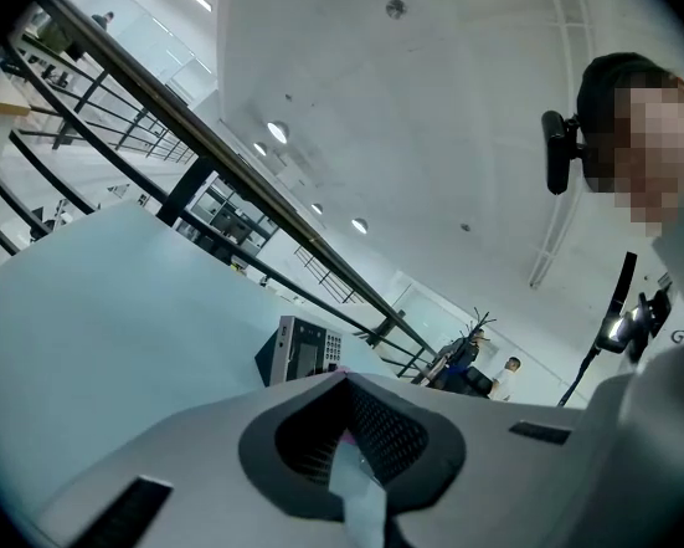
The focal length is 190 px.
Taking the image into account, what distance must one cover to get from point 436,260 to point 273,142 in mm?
6360

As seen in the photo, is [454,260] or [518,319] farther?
[454,260]

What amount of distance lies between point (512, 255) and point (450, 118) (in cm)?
305.8

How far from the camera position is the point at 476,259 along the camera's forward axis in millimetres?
4188

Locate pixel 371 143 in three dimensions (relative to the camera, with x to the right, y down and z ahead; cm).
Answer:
(64.6, -296.5, 373.3)

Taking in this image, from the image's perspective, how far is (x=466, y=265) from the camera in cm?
440.3

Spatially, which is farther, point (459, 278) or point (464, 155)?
point (459, 278)

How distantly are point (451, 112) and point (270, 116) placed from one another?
5097 mm

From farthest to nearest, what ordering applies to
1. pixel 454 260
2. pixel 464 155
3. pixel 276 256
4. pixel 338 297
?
pixel 276 256 → pixel 338 297 → pixel 454 260 → pixel 464 155

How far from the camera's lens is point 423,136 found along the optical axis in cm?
272.0

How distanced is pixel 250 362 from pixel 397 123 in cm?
407.8

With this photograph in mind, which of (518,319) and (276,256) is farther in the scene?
(276,256)

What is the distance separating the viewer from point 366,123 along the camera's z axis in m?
3.301

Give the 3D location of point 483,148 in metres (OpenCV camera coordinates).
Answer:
(2.090, -1.900, 2.074)

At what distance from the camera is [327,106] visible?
11.025 ft

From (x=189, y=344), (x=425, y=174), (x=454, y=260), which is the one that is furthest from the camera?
(x=454, y=260)

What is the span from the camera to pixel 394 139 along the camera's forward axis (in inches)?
128.12

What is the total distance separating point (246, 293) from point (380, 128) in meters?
4.183

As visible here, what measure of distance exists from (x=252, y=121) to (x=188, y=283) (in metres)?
7.584

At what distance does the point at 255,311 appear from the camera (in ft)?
1.507

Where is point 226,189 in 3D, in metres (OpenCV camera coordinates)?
(-5.024, -3.657, 7.105)

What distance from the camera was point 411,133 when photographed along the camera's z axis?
285.4 centimetres

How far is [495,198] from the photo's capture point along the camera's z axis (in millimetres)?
2579
